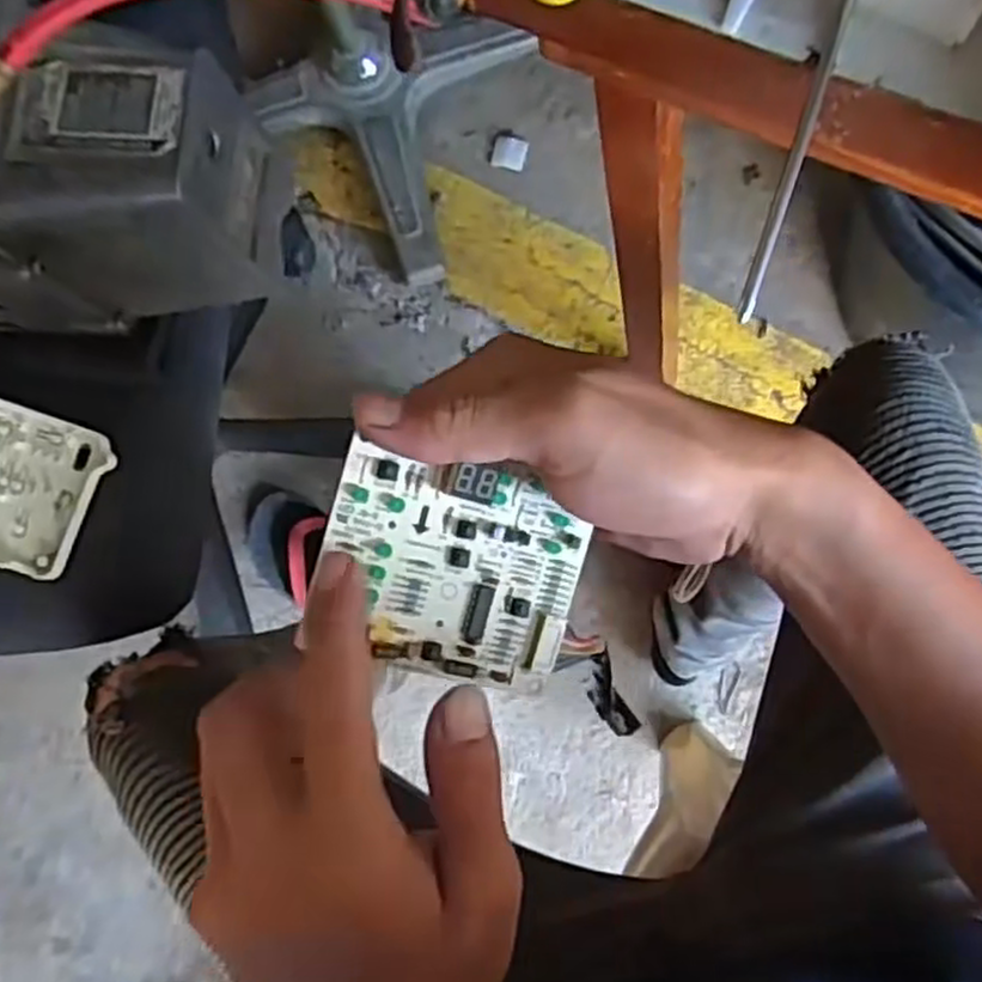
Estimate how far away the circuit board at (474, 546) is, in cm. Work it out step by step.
Endpoints: (324, 530), (576, 593)
Actual size ~ 8.9 cm
Size in the image = sqrt((576 - 324)**2 + (593 - 530)**2) = 260 px
Focal length ~ 880 px
Depth = focal length * actual size / size in the image = 880 * 8.9 / 260 = 30.1 cm
